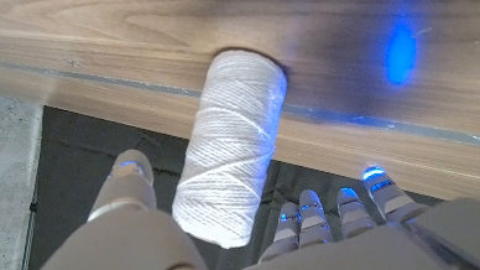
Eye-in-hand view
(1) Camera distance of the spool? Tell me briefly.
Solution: Depth: 144mm.
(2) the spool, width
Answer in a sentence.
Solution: I'd say 47mm.
